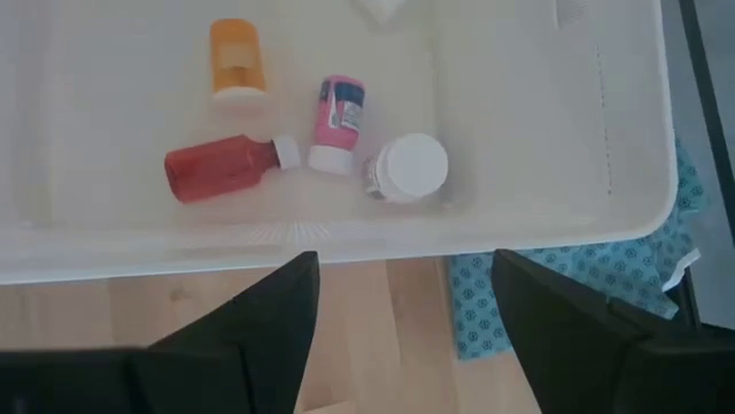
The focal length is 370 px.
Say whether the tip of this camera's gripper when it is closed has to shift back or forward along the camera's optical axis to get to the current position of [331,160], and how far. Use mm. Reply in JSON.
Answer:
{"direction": "forward", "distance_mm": 207}

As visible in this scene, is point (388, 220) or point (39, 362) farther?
point (388, 220)

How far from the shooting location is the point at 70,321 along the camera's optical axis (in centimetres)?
29.2

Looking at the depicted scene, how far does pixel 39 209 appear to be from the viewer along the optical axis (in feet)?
0.943

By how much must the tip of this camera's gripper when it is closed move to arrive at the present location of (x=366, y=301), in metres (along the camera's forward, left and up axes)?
(0.228, 0.010, -0.067)

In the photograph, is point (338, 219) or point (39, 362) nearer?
point (39, 362)

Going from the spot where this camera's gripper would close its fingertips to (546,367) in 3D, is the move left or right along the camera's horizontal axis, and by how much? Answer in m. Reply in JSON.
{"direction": "right", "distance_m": 0.023}

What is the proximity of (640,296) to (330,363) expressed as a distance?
0.288 meters

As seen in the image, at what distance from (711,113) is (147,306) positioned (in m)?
2.118

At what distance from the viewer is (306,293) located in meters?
0.090

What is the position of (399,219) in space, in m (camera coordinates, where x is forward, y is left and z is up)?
(0.333, -0.029, -0.011)

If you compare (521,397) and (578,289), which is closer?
(578,289)

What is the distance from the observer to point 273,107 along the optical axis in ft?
1.064

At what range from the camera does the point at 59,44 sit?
29.7 centimetres

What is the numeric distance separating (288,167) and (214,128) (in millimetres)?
71

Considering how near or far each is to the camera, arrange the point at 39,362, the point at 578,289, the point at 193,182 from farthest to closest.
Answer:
the point at 193,182, the point at 578,289, the point at 39,362

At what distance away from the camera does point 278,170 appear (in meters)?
0.321

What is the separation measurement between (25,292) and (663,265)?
54.4 cm

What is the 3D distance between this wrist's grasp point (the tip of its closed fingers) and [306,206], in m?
0.226

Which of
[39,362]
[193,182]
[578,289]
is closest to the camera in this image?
[39,362]

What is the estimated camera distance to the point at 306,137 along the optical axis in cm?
32.7

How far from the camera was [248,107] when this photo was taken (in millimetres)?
320

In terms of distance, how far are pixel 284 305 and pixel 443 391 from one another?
1.066ft

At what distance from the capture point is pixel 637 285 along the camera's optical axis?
13.35 inches

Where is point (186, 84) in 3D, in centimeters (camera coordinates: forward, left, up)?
(31.3, 15.2, 10.3)

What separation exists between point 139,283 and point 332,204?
17.0 cm

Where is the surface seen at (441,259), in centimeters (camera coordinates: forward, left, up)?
(35.2, -7.1, -4.9)
